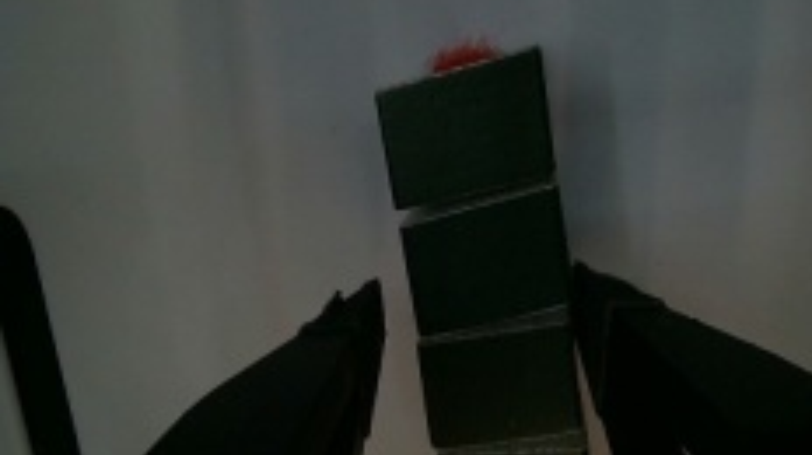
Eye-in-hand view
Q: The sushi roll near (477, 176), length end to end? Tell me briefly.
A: Around 3.6 centimeters, longest side.
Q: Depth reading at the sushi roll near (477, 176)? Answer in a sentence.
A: It's about 11.9 centimeters away.
